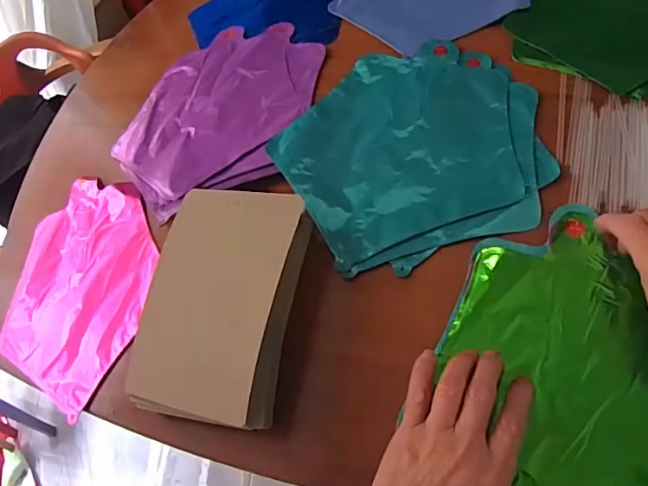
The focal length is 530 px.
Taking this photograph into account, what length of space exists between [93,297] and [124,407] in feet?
0.40

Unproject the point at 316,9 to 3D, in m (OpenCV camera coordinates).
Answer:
(-0.024, -0.289, 0.625)

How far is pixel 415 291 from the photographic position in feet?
1.35

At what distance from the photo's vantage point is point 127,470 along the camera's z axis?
1265 millimetres

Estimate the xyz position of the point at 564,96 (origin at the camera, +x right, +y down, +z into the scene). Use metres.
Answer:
(0.225, -0.143, 0.459)

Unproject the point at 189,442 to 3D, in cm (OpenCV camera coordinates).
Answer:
(-11.7, 15.4, 39.7)

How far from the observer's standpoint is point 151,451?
4.118 ft

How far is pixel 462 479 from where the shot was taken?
28.7 cm

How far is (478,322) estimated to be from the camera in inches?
14.71

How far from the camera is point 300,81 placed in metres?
0.56

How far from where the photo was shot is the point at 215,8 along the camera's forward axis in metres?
0.70

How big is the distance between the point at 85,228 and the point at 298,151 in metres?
0.26

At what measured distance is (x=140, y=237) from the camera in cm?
50.8

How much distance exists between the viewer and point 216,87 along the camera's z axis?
23.41 inches
